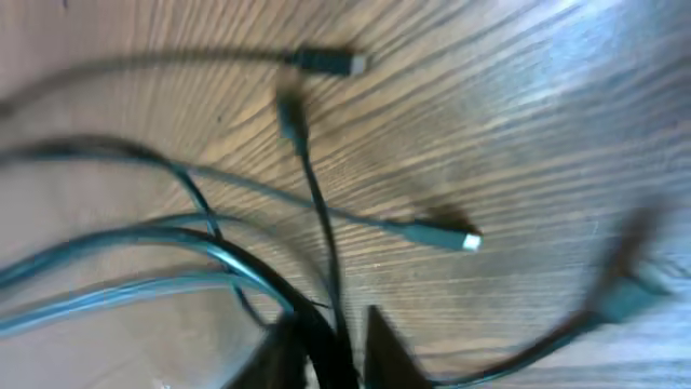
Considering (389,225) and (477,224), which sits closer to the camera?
(477,224)

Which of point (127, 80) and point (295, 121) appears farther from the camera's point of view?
point (127, 80)

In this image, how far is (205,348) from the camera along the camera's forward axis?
0.462m

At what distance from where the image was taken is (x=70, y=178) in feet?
2.014

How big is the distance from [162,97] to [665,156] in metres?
0.308

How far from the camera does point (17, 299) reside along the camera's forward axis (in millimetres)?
699

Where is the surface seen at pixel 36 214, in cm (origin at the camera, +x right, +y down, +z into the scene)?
(-66.7, 4.8, 75.4)

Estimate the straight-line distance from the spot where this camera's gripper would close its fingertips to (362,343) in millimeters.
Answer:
151

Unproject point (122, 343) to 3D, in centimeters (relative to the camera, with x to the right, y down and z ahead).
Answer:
(-49.6, 34.0, 78.2)

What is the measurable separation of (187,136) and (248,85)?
4.00 inches

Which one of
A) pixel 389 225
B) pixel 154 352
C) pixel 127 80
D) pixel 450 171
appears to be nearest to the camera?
pixel 450 171

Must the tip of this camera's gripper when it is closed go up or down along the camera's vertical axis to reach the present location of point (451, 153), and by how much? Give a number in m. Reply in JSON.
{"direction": "up", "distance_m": 0.051}

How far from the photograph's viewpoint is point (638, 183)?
4.23 inches

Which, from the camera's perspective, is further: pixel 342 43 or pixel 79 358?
pixel 79 358

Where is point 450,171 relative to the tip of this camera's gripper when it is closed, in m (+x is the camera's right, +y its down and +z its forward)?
(0.046, -0.044, 0.052)

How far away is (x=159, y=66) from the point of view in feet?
0.878

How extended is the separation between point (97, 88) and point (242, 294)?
10.53 inches

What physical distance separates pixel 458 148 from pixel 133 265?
57.2 cm

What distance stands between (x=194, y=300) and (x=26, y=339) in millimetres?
549

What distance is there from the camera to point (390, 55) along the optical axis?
0.144m

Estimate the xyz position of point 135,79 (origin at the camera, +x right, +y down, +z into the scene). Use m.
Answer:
(-0.180, -0.098, 0.301)

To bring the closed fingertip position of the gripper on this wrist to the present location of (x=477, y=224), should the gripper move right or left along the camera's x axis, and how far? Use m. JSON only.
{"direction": "right", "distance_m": 0.057}

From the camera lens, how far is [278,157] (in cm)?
21.6

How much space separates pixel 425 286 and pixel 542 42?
0.392 ft

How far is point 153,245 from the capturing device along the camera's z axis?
0.451 m

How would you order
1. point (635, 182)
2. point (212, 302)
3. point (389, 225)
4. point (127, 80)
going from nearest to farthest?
point (635, 182), point (389, 225), point (127, 80), point (212, 302)

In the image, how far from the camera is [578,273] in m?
0.129
